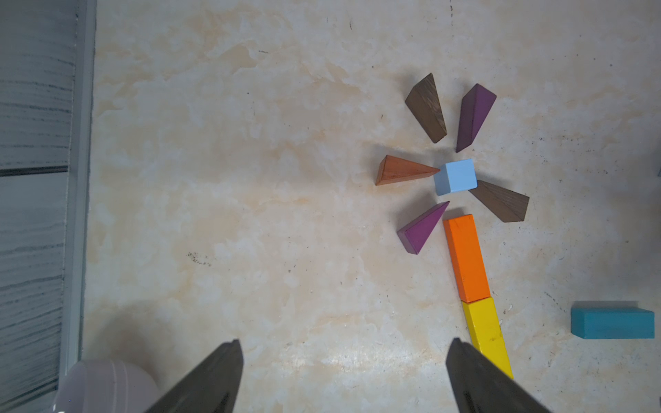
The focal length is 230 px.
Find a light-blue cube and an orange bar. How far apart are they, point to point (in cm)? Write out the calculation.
Light-blue cube: at (458, 177), depth ≈ 24.1 cm
Orange bar: at (466, 256), depth ≈ 25.5 cm
Difference across the image ≈ 8.1 cm
Depth difference = 25.5 - 24.1 = 1.4 cm
Straight-line distance = √(difference across the image² + depth difference²) = √(8.1² + 1.4²) = 8.2 cm
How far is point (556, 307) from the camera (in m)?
0.27
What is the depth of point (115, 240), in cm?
24.5
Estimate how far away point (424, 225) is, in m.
0.24
